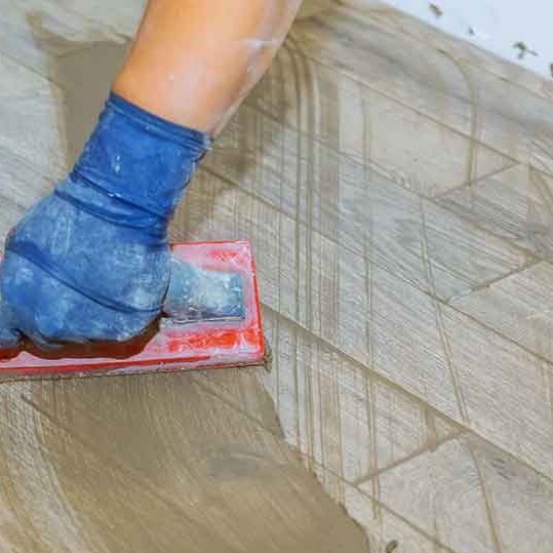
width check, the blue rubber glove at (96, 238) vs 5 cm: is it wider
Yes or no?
yes
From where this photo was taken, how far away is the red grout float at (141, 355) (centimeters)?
From the lens, the red grout float at (141, 355) is about 124.1 cm away.
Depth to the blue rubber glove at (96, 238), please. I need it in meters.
The blue rubber glove at (96, 238) is at a depth of 1.137 m.
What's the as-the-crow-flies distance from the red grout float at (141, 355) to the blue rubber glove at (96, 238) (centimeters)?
The red grout float at (141, 355) and the blue rubber glove at (96, 238) are 13.1 cm apart.
